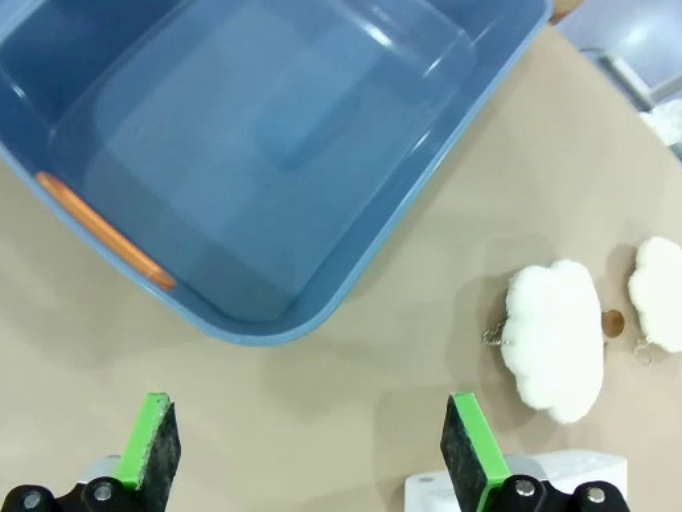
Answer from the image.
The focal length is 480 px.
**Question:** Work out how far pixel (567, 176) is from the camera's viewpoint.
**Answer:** Pixel (567, 176) appears at a camera distance of 33.0 centimeters.

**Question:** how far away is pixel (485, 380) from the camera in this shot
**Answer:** Judging by eye, pixel (485, 380) is 29.3 centimeters from the camera.

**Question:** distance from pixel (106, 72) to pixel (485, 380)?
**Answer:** Between pixel (106, 72) and pixel (485, 380), the distance is 31.7 centimeters.

